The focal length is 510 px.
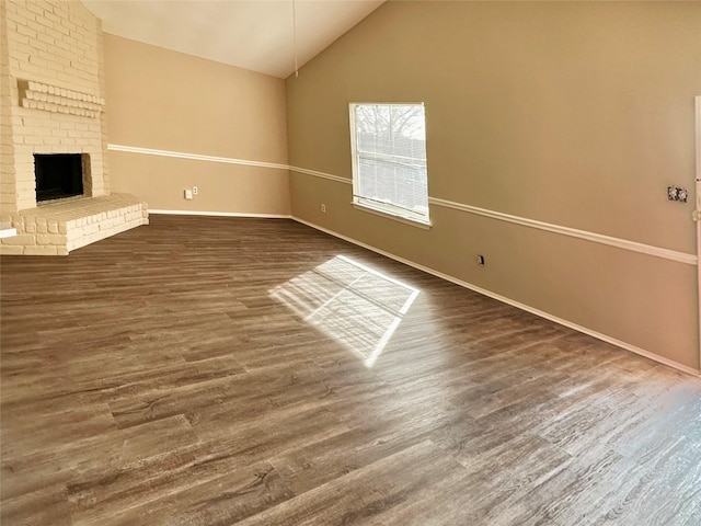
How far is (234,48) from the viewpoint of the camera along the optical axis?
732 cm

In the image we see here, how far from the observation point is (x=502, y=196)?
16.3 feet

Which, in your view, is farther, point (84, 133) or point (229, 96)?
point (229, 96)

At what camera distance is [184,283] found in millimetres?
4668

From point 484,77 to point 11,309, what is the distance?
4483mm

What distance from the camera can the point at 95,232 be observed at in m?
5.74

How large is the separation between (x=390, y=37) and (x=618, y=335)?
4235 millimetres

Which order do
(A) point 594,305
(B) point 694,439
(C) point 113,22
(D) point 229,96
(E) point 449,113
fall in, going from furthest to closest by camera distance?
1. (D) point 229,96
2. (C) point 113,22
3. (E) point 449,113
4. (A) point 594,305
5. (B) point 694,439

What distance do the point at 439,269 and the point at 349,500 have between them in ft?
13.6

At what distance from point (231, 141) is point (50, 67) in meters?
2.93

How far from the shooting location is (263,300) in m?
4.40

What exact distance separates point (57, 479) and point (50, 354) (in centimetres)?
125

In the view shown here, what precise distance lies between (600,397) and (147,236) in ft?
17.1

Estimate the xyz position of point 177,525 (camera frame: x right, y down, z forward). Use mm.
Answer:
(-605, 919, 1800)

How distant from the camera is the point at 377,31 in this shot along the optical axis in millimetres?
6402

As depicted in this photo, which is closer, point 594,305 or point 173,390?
point 173,390

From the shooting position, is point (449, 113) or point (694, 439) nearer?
point (694, 439)

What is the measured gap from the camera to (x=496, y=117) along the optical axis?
4.91 meters

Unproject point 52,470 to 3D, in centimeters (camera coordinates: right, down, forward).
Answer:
(-118, 82, 204)

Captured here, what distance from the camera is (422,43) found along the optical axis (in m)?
5.71

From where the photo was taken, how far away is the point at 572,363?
3.65 metres

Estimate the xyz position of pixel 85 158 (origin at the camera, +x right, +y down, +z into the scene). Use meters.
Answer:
(-3.35, -1.33, 6.51)

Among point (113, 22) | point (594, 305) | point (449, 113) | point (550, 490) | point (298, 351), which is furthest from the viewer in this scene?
point (113, 22)
